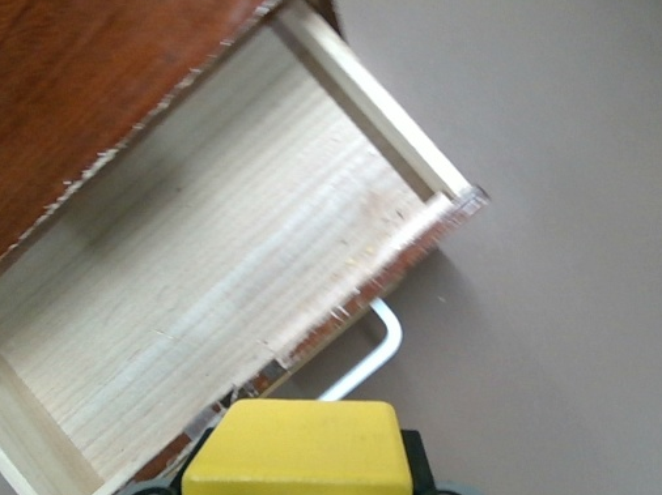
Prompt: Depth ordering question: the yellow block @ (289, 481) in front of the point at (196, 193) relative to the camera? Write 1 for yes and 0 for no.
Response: 1

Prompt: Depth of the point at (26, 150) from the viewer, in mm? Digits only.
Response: 273

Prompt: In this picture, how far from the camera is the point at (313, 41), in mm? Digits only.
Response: 299

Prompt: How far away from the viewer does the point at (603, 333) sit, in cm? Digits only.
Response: 41

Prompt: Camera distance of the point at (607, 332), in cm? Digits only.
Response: 41

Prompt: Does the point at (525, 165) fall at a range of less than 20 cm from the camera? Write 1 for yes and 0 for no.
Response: 0

